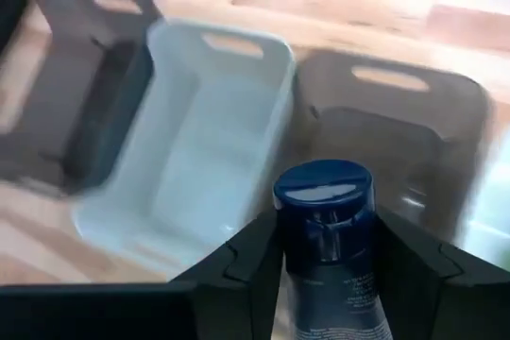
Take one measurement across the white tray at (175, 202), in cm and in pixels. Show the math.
Physical span ≈ 19.9 cm
Edges: (143, 263), (240, 29)
Span in the image = √((240 − 143)² + (263 − 29)²) = 253 px
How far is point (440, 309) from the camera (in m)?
0.063
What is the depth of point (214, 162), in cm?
31.6
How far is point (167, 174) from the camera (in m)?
0.321
